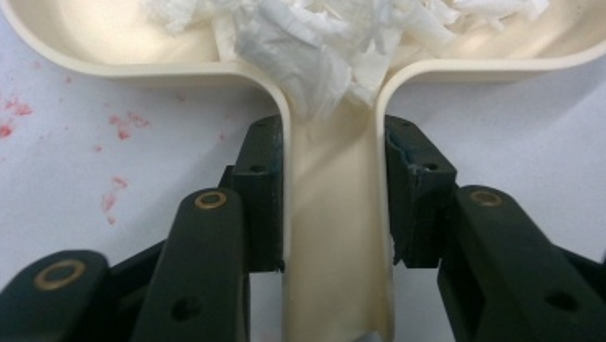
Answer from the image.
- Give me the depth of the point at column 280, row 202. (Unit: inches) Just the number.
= 3.0
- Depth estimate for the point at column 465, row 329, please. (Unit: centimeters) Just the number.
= 6.3
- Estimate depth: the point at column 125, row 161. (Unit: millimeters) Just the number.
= 115
